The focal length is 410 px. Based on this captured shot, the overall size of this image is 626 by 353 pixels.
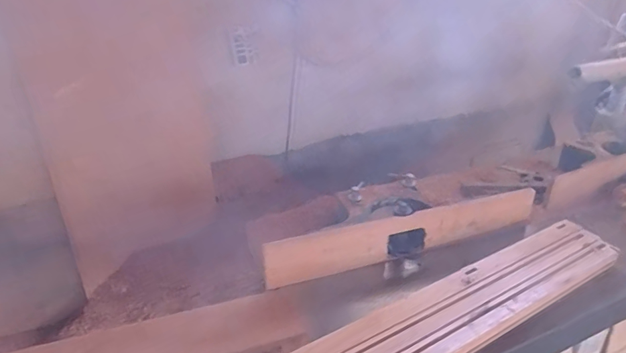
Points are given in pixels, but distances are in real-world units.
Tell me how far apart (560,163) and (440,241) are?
2.499ft

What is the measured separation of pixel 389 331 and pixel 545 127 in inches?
87.18

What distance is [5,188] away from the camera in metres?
1.590

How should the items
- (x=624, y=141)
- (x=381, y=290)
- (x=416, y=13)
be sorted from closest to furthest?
(x=381, y=290), (x=624, y=141), (x=416, y=13)

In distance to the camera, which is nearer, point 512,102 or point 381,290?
point 381,290

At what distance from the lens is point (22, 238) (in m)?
1.676

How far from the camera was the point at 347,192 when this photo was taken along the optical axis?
3.752ft

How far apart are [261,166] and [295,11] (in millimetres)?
683

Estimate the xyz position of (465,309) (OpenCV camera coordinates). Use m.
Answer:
(0.321, 0.280, 0.857)

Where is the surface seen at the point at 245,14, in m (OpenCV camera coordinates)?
(-0.275, -0.660, 1.662)

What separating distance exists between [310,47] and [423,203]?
101.1 cm

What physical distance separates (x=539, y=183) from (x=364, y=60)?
1001mm

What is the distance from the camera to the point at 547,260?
3.267ft

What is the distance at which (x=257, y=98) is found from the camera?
1825 mm

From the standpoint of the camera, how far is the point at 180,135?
1.790 m

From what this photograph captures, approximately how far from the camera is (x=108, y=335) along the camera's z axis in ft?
2.894

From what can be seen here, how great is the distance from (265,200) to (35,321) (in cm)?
109.0

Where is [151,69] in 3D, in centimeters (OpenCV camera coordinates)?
(-66.0, -43.8, 166.9)

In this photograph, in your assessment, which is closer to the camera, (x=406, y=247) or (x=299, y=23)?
(x=406, y=247)

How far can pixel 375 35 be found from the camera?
196.7cm

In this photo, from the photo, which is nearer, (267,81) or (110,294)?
(110,294)

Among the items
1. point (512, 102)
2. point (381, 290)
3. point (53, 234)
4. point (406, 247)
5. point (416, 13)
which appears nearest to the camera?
point (381, 290)

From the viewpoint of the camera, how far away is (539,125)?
249.0cm
